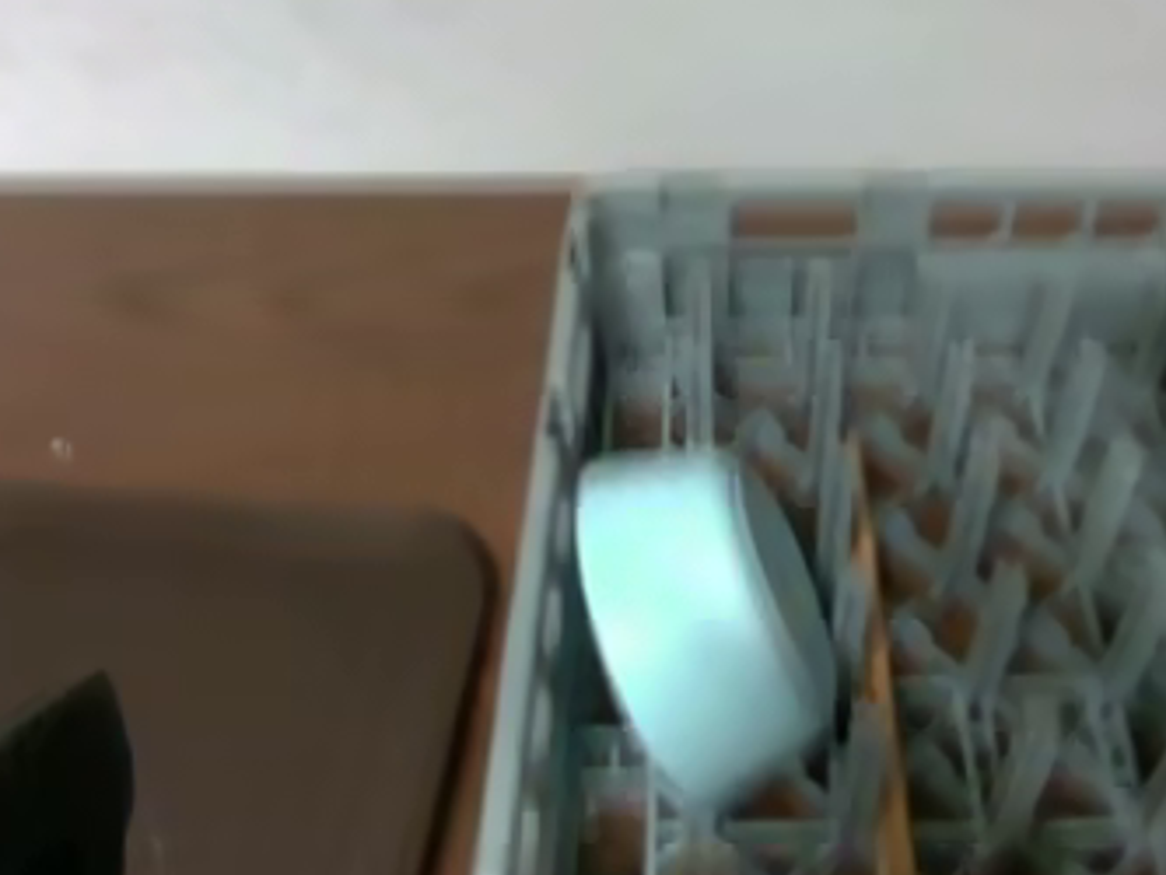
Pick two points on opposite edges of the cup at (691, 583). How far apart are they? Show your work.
Real size: about 10.8 cm
Edges: (637, 452), (769, 773)
Apparent size = sqrt((769 - 637)^2 + (773 - 452)^2) = 347 px
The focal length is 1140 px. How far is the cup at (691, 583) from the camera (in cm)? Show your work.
Depth = focal length * real size / apparent size = 1140 * 10.8 / 347 = 35.5 cm
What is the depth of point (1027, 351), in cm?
54.1
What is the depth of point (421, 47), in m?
0.64
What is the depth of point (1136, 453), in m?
0.42
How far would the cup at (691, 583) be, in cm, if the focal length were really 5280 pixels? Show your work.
Depth = focal length * real size / apparent size = 5280 * 10.8 / 347 = 164.3 cm
